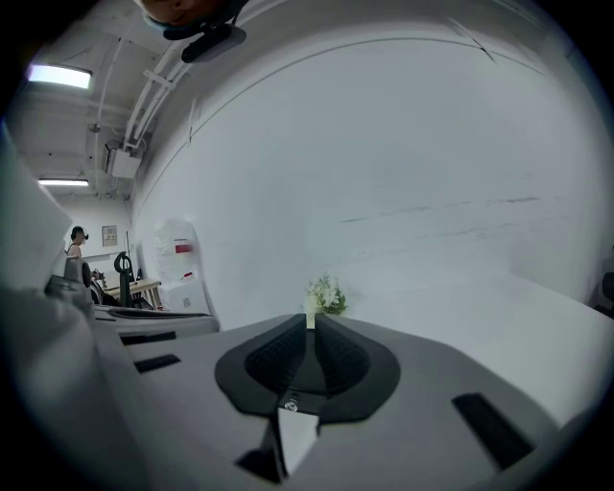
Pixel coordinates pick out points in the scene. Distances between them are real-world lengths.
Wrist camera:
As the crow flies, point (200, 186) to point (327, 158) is 966 millimeters.
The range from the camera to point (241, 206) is 731 millimeters.
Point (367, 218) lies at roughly 503 millimeters from the camera.
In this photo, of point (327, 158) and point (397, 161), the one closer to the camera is point (397, 161).
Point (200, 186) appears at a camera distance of 891 millimeters.
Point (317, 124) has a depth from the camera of 538 millimeters.
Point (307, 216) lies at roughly 592 millimeters from the camera.
